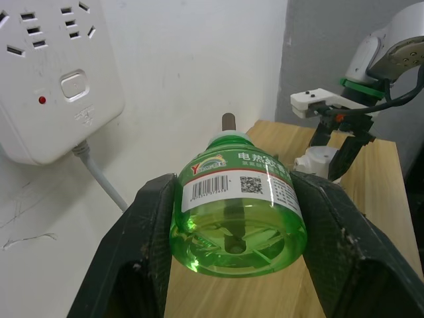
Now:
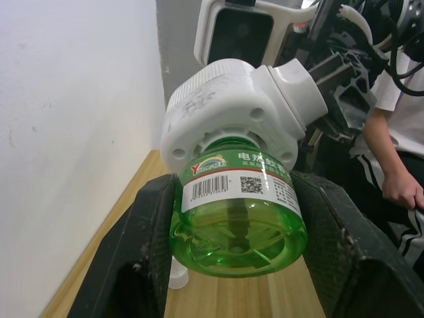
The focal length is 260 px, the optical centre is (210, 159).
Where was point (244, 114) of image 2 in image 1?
moved
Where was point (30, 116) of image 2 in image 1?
[177, 66]
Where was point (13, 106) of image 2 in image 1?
[168, 56]
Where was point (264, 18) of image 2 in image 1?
out of view
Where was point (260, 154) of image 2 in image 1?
on the gripper
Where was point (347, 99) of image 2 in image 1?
moved
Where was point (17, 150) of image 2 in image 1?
[165, 93]
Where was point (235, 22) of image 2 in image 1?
out of view
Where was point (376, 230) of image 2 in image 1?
on the gripper
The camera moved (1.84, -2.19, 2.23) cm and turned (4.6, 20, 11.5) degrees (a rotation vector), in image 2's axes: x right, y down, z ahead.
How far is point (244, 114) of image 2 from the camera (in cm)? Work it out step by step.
Match in image 1: it moved, so can't triangulate
Depth ≈ 9.7 cm
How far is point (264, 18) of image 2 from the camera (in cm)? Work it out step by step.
Match in image 1: out of view, so can't triangulate
Depth ≈ 15.9 cm
